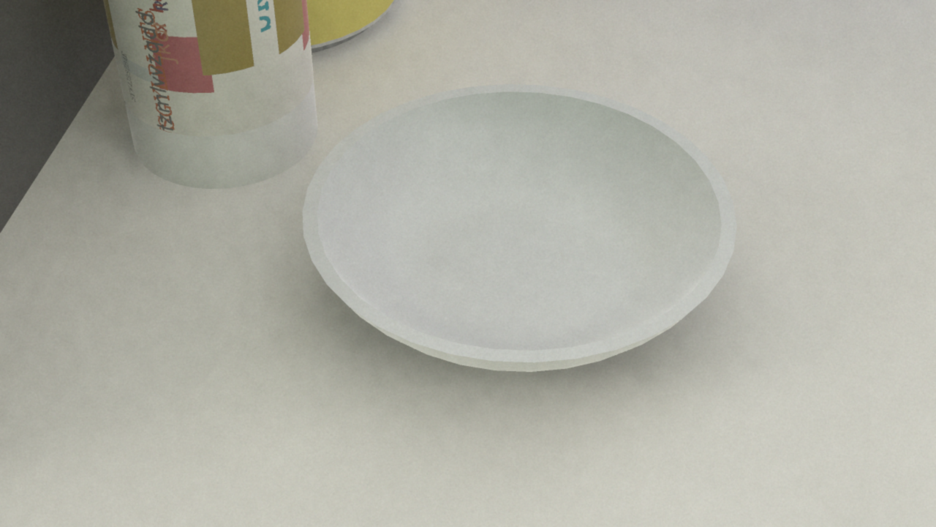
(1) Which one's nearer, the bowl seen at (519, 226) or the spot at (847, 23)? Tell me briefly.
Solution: That would be the bowl seen at (519, 226).
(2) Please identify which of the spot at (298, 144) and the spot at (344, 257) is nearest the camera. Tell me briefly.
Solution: The spot at (344, 257).
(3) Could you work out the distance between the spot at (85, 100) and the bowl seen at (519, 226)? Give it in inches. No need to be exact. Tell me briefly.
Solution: approx 5 inches
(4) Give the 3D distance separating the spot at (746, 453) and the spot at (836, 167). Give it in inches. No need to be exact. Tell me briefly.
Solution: Just about 4 inches.
